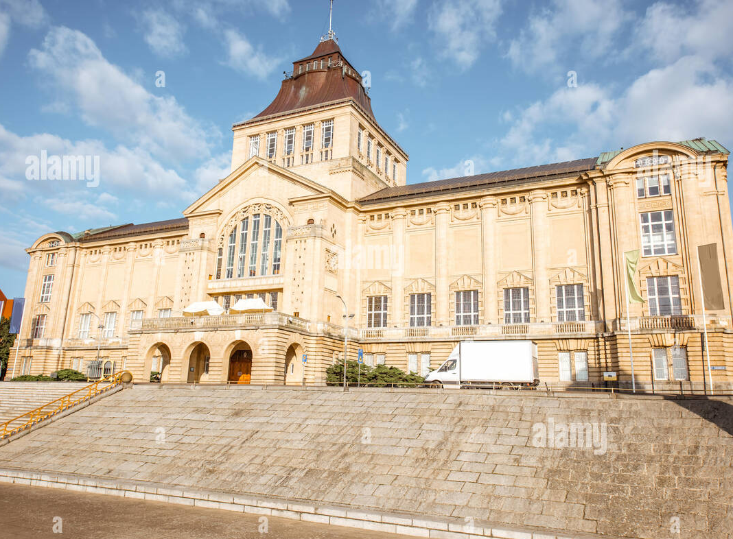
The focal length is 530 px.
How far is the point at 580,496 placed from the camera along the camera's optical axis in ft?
45.2

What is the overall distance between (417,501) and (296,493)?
384 centimetres

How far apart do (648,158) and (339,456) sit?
29277mm

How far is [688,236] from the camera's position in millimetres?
33201

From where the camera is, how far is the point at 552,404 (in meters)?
20.3

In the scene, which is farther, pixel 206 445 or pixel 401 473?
pixel 206 445

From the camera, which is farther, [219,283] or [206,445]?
[219,283]

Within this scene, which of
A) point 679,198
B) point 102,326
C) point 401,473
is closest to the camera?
point 401,473

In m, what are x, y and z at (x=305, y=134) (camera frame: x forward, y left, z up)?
(51.67, 5.91, 12.96)

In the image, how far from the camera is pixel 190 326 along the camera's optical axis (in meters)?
38.7

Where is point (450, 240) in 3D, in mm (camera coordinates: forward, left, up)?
(41233, -6516, 2246)

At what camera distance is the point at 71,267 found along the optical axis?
55.8 m

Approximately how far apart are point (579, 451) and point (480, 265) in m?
24.5

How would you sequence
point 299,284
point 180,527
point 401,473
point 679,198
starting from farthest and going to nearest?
point 299,284 → point 679,198 → point 401,473 → point 180,527

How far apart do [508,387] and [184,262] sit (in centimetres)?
3048

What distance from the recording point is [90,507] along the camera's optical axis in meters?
15.4

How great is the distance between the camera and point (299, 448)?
63.3 feet

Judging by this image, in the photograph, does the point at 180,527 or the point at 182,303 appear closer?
the point at 180,527

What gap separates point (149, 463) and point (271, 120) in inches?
1591

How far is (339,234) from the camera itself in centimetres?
4342

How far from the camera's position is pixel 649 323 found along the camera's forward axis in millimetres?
32342

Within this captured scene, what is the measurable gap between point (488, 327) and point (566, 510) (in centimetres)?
2471

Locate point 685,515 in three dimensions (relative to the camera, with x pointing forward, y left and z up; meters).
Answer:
(12.44, -7.60, -5.87)
